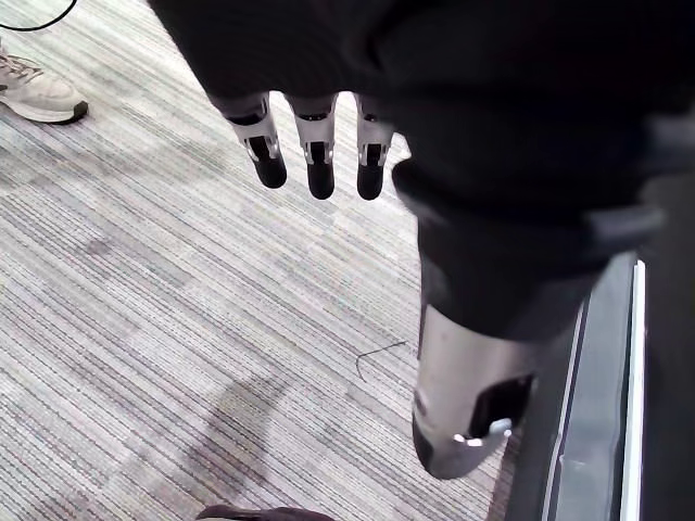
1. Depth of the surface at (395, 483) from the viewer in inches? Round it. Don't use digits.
Eighteen inches
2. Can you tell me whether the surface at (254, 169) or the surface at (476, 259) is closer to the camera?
The surface at (476, 259)
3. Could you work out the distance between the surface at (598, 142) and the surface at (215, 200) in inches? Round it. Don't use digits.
Twenty-six inches
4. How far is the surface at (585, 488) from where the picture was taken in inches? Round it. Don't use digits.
Fifteen inches
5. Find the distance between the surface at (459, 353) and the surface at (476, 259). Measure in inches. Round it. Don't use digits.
One inch
